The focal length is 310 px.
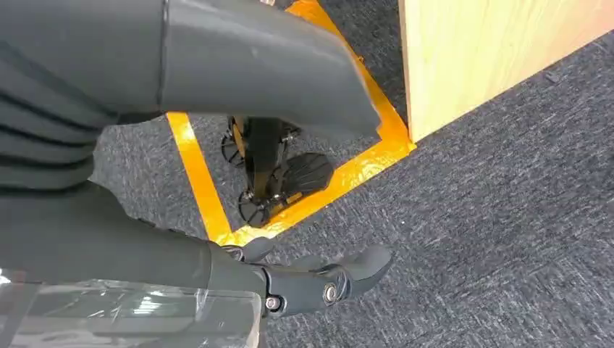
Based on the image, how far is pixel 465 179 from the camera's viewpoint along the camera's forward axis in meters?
0.63

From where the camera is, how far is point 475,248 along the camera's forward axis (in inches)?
23.11

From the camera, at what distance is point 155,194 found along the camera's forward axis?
88.9cm

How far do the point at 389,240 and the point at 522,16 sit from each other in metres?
0.44

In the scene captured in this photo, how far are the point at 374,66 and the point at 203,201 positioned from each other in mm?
562

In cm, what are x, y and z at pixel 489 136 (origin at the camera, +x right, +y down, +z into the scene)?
(37.2, -8.1, 63.8)

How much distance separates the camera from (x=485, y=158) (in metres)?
0.63

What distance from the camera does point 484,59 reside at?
20.27 inches

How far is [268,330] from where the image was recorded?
2.186 feet

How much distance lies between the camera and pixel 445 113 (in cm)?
62.4

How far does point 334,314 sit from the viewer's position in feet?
2.08

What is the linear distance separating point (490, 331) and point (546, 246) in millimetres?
180

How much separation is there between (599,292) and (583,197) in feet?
0.52

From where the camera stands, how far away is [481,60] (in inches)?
20.20

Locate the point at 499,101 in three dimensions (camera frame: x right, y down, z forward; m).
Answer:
(0.401, -0.156, 0.651)

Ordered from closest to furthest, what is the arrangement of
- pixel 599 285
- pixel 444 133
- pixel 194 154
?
pixel 599 285 < pixel 444 133 < pixel 194 154

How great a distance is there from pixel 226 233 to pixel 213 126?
12.48 inches

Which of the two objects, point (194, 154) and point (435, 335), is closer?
point (435, 335)

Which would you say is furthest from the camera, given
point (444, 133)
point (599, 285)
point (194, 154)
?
point (194, 154)

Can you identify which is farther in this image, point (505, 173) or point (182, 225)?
point (182, 225)

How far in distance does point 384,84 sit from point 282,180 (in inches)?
13.41

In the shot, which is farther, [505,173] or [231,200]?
[231,200]

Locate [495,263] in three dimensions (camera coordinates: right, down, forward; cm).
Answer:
(34.4, 15.9, 56.9)
